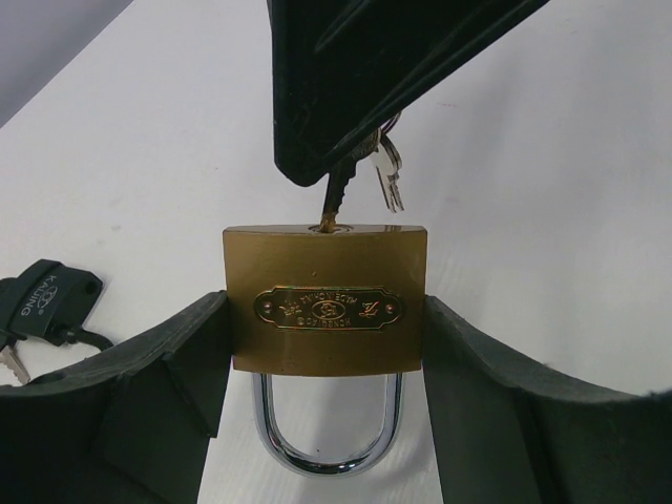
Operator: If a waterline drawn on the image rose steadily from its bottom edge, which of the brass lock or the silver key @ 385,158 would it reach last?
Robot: The silver key.
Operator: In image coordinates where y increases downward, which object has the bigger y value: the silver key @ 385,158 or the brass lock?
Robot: The brass lock.
